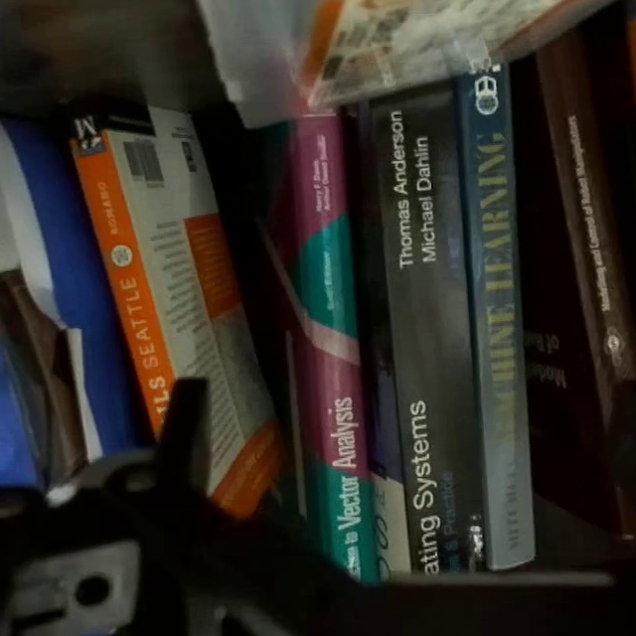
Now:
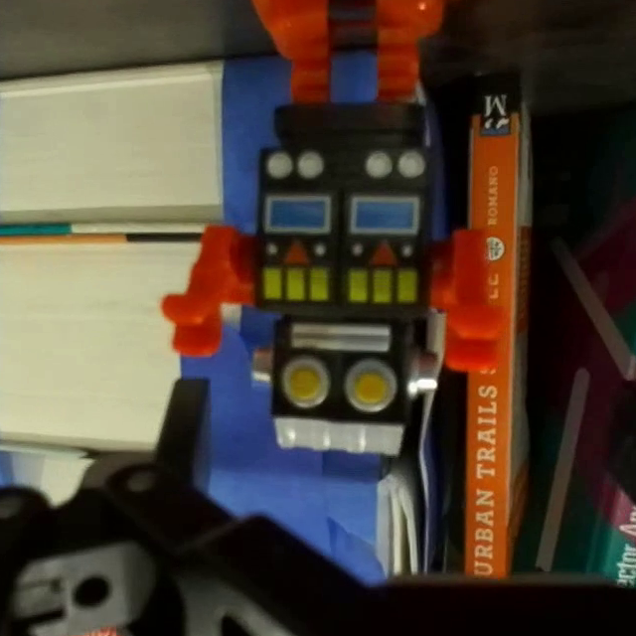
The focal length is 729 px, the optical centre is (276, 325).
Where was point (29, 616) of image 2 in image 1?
on the gripper
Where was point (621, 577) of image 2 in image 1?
[346, 506]
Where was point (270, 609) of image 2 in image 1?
on the gripper
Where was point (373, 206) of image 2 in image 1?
out of view
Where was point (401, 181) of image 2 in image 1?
out of view
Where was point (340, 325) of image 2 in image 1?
out of view
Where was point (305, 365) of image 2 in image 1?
out of view
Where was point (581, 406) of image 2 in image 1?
[293, 364]
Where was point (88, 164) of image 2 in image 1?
out of view
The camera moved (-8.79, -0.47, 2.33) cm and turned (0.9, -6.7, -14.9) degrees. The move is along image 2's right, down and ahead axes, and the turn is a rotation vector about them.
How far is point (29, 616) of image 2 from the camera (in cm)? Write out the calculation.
Match in image 1: it moves with the camera, so can't triangulate
Depth ≈ 9.2 cm
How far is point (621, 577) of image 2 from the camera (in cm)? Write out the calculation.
Match in image 1: (346, 506)
Lens distortion: small
With the camera's turn undone = (346, 506) rotated by (-0.9, 6.7, 14.9) degrees = (381, 544)
Shift in x = 381 − 621 = -240 px
Pixels from centre = 381 − 276 = 105 px
Depth = (focal length × move right − pixels from centre × move ahead) / shift = (729 × (-8.79) − 105 × 2.33) / (-240) = (-6407.91 − 244.65) / (-240) = -6652.56 / (-240) = 27.7 cm
